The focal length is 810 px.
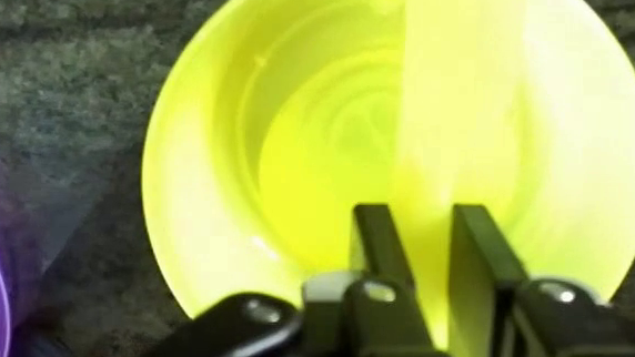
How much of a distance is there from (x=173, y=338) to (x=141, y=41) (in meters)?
0.21

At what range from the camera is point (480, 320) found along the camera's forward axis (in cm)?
14.3

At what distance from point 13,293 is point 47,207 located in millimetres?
46

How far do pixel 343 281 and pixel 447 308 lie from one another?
1.18 inches

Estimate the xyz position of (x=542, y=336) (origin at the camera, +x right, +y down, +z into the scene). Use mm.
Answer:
(31, 22, 116)

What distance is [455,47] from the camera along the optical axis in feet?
0.52

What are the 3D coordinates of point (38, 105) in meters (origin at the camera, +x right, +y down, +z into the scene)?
(-0.111, -0.029, 0.317)

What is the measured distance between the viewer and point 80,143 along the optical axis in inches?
12.78

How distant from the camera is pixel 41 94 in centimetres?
31.5

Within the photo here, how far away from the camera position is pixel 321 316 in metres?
0.13

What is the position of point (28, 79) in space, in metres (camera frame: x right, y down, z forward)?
(-0.113, -0.039, 0.313)

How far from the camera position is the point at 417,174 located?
0.545ft

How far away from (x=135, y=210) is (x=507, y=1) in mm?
218

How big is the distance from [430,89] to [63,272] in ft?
0.78

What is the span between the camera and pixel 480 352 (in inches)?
5.62

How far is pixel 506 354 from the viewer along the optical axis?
0.428 feet

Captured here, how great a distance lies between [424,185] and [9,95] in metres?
0.21

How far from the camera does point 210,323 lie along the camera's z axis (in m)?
0.12
